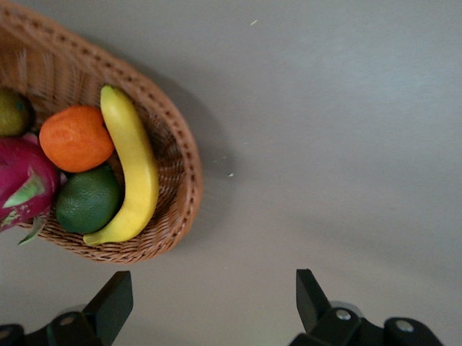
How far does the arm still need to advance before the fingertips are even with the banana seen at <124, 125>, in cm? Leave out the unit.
14.0
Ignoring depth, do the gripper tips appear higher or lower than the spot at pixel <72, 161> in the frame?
lower
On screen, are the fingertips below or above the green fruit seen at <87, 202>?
below
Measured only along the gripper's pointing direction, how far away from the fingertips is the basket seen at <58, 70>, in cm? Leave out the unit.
16.1
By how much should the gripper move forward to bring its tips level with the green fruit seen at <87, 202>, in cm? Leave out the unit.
15.2
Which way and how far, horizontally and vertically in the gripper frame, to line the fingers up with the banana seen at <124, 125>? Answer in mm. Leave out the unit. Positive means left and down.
+101, -95
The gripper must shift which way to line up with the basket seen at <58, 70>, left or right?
left
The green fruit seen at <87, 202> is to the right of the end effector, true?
no
